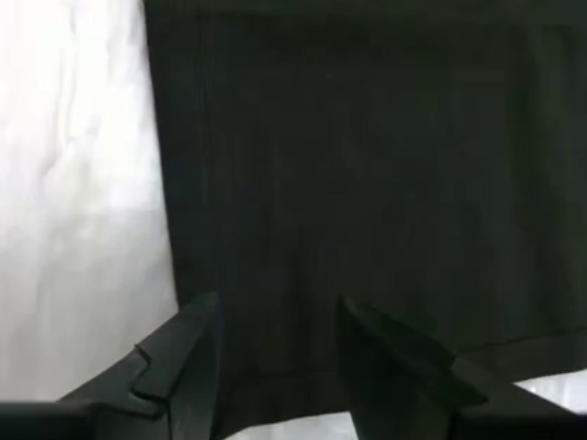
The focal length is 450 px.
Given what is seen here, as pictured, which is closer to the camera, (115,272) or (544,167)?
(115,272)

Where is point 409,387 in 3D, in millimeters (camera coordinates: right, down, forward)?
(18, 26, 72)

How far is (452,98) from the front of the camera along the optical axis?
159 mm

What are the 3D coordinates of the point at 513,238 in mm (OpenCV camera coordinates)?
(74, 7, 163)

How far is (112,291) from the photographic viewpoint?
11.4 centimetres

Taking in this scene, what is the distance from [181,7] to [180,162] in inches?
1.75

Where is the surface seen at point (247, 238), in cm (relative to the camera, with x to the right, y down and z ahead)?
(-1.3, 0.5, 12.6)

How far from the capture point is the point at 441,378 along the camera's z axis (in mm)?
68

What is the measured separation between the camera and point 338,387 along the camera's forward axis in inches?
5.15

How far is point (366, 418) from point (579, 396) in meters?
0.121

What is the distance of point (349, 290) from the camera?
138mm

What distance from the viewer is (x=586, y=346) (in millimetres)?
170

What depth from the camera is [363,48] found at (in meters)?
0.147

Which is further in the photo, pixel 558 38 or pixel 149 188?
pixel 558 38

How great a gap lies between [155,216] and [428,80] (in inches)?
3.97

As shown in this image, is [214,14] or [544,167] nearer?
[214,14]

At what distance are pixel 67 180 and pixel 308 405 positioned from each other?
0.090 m

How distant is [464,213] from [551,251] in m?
0.038

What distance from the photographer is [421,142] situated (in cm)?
15.4

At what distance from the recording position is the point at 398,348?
78mm

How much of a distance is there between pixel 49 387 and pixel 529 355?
151 millimetres
